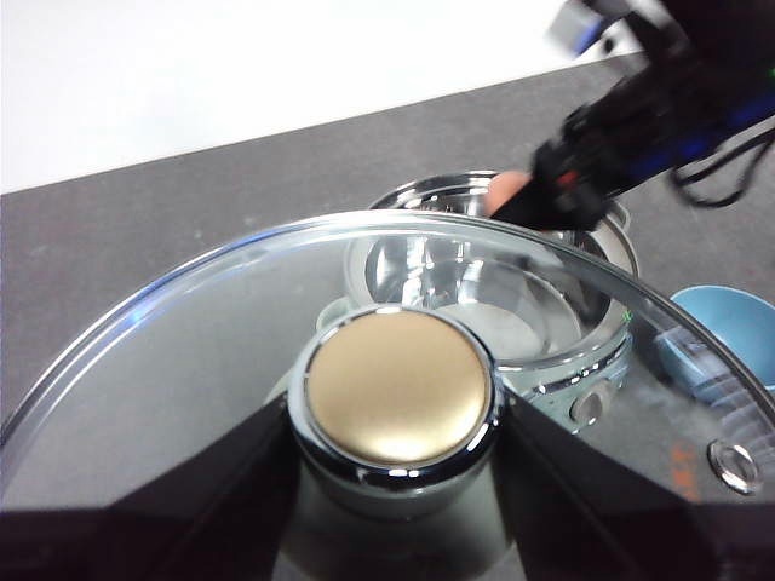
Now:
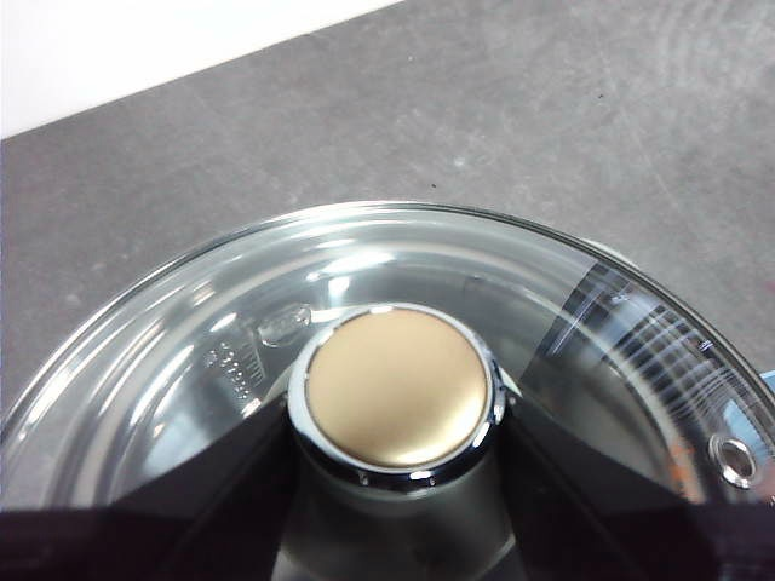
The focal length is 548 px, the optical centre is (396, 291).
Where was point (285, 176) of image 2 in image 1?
[437, 172]
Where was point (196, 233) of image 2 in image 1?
[381, 195]
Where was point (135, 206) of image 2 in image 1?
[346, 178]
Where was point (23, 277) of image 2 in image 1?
[283, 205]
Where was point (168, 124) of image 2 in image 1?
[369, 136]
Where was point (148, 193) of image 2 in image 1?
[354, 172]
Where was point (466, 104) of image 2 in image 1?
hidden
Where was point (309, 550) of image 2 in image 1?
moved
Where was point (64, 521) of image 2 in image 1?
on the gripper
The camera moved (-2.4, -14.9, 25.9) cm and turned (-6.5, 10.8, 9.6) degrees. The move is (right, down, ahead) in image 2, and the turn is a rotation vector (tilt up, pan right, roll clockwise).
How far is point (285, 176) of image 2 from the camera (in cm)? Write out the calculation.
In image 1: (437, 172)
Lens distortion: small
Corrected for the turn = (437, 172) rotated by (6.5, -10.8, -9.6) degrees = (307, 107)
Disparity in y = 107 - 176 = -69 px
Pixels from centre = 107 - 291 = -184 px
Depth = (focal length · move down - pixels from centre · move ahead) / disparity = (548 · (-14.9) - (-184) · 25.9) / (-69) = (-8165.2 - (-4765.6)) / (-69) = -3399.6 / (-69) = 49.3 cm
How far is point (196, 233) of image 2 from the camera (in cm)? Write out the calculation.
In image 1: (381, 195)
Lens distortion: small
Corrected for the turn = (381, 195) rotated by (6.5, -10.8, -9.6) degrees = (252, 139)
Disparity in y = 139 - 233 = -94 px
Pixels from centre = 139 - 291 = -152 px
Depth = (focal length · move down - pixels from centre · move ahead) / disparity = (548 · (-14.9) - (-152) · 25.9) / (-94) = (-8165.2 - (-3936.8)) / (-94) = -4228.4 / (-94) = 45.0 cm
